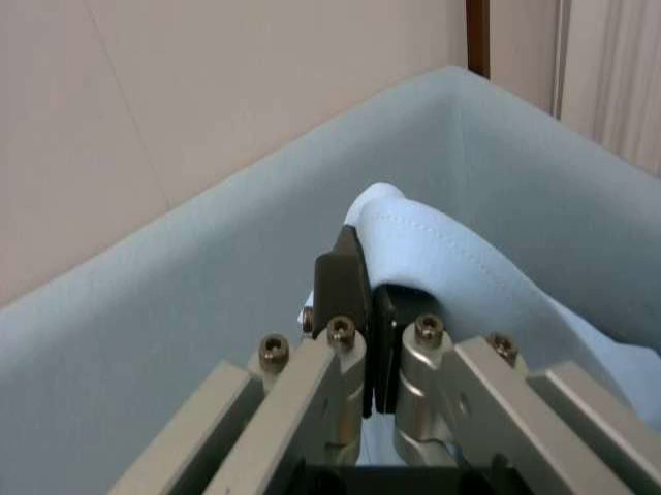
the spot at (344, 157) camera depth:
61.3 centimetres
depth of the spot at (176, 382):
54.5 centimetres
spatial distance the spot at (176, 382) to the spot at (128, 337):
9.3 centimetres
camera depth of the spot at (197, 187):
60.8 centimetres
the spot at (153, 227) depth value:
54.0 centimetres
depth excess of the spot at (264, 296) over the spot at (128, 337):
9.1 centimetres
